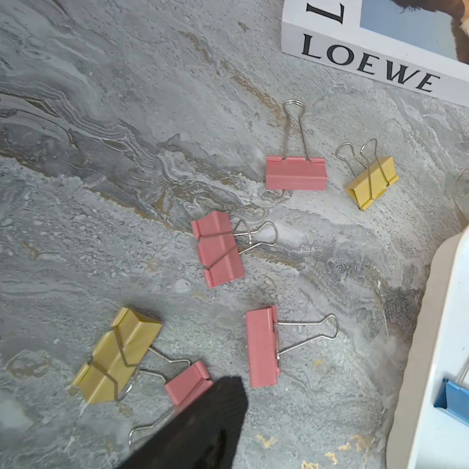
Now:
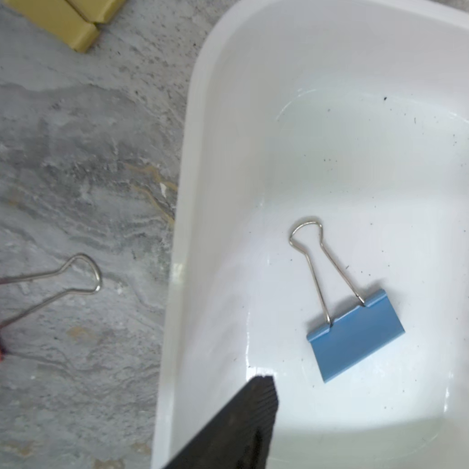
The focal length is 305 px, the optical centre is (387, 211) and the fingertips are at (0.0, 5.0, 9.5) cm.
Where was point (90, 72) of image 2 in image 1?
[360, 219]
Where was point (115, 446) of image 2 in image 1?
[316, 452]
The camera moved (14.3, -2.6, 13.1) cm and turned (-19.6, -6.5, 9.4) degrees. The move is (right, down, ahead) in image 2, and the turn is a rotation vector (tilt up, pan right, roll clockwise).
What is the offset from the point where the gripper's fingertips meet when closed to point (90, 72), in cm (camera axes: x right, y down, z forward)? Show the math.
Same point in image 1: (360, 219)
Lens distortion: small
Corrected for the turn = (360, 219) rotated by (19.6, 6.5, -9.4) degrees = (387, 114)
Shift in x = 387 - 90 = 297 px
Pixels from centre = 387 - 387 = 0 px
Depth = (focal length * move right - pixels from centre * move ahead) / shift = (305 * 14.3 - 0 * 13.1) / 297 = (4361.5 - 0) / 297 = 4361.5 / 297 = 14.7 cm
Right of the camera ≈ -14.4 cm
Down from the camera ≈ -6.3 cm
Offset = (right, down, depth) - fingertips = (-14.4, -6.3, 14.7) - (0.0, 5.0, 9.5) = (-14.4, -11.3, 5.2) cm
Would closing now pinch that exact spot? no
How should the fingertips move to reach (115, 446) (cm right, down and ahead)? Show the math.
Same point in image 1: (316, 452)
Lens distortion: small
Corrected for the turn = (316, 452) rotated by (19.6, 6.5, -9.4) degrees = (386, 317)
Shift in x = 386 - 115 = 271 px
Pixels from centre = 386 - 387 = -1 px
Depth = (focal length * move right - pixels from centre * move ahead) / shift = (305 * 14.3 - (-1) * 13.1) / 271 = (4361.5 - (-13.1)) / 271 = 4374.6 / 271 = 16.1 cm
Right of the camera ≈ -14.4 cm
Down from the camera ≈ 11.7 cm
Offset = (right, down, depth) - fingertips = (-14.4, 11.7, 16.1) - (0.0, 5.0, 9.5) = (-14.4, 6.7, 6.6) cm
Would closing now pinch that exact spot? no
